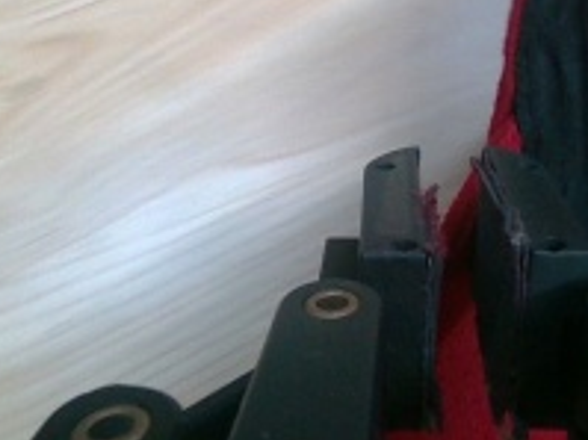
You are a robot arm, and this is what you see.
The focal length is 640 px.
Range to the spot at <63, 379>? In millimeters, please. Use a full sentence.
The spot at <63, 379> lies at roughly 151 millimeters from the camera.
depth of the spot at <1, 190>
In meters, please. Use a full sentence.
In camera coordinates, the spot at <1, 190> has a depth of 0.163 meters.
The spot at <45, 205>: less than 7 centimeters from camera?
No
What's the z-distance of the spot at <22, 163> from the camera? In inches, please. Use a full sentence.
The estimated depth of the spot at <22, 163> from the camera is 6.5 inches.
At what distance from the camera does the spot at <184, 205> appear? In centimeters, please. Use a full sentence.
The spot at <184, 205> appears at a camera distance of 15.7 centimeters.
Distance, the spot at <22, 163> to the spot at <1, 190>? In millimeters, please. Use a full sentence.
The spot at <22, 163> and the spot at <1, 190> are 8 millimeters apart.
